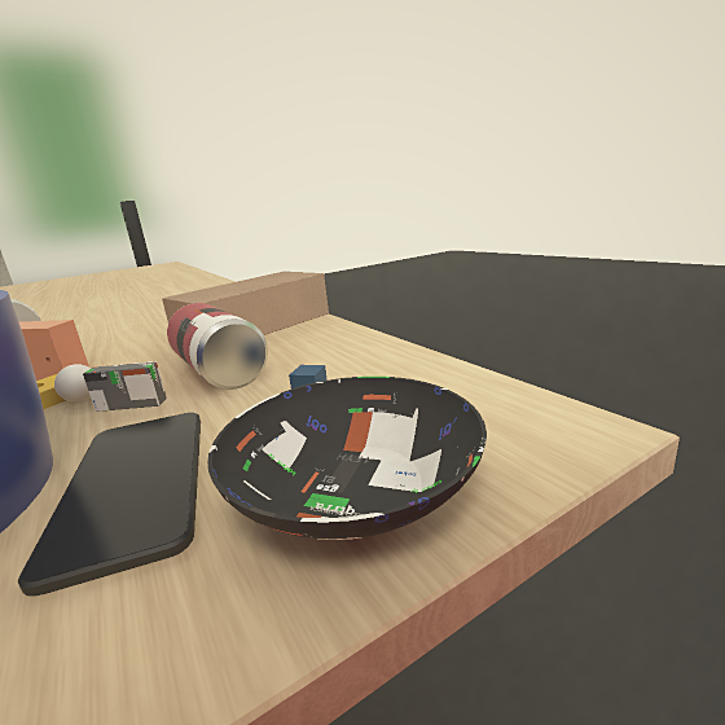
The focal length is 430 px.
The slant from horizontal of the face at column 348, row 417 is 42 degrees.
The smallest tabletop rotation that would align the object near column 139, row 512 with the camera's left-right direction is 72 degrees.
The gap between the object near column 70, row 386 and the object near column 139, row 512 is 9.2 centimetres.
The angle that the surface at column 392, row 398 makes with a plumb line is 36 degrees.
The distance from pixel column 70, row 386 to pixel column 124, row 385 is 5.9 centimetres.
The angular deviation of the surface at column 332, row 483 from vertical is 90 degrees.
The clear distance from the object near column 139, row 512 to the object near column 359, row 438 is 2.7 centimetres.
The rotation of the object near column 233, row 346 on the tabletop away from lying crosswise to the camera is 54 degrees.
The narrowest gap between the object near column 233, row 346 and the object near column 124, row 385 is 2.7 centimetres.
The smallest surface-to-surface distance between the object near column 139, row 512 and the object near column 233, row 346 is 4.4 centimetres.
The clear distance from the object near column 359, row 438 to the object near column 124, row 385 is 14.9 centimetres.
